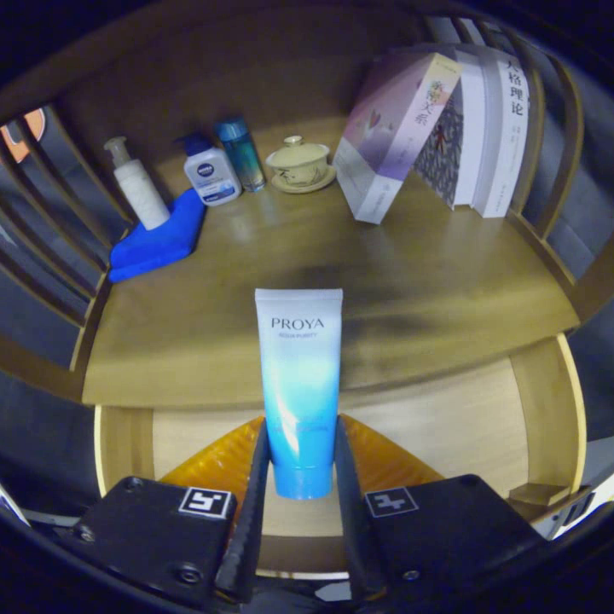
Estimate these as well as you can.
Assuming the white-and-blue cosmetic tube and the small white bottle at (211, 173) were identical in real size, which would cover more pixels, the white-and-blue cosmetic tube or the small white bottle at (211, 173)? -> the white-and-blue cosmetic tube
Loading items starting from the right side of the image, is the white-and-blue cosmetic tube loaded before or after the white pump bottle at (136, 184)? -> before
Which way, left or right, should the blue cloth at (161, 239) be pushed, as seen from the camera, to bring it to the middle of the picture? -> right
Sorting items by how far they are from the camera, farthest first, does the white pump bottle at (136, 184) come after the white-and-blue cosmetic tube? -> no
